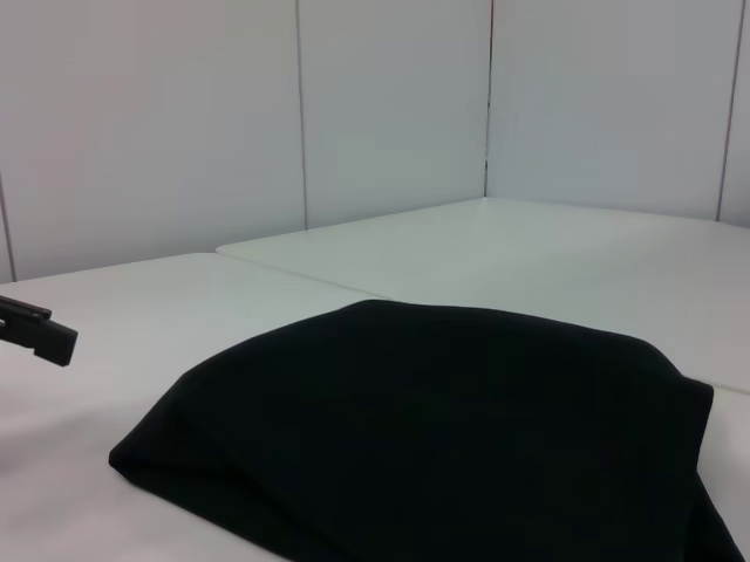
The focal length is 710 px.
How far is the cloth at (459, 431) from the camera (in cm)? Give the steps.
Actual span: about 31.1 cm
Edge pixels: (133, 431), (703, 431)
Span in the image = 703 - 133 = 570 px
Distance from the camera = focal length * actual span / span in the image = 710 * 31.1 / 570 = 38.7 cm
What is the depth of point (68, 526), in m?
0.327
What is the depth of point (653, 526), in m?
0.307
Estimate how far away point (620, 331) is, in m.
0.571
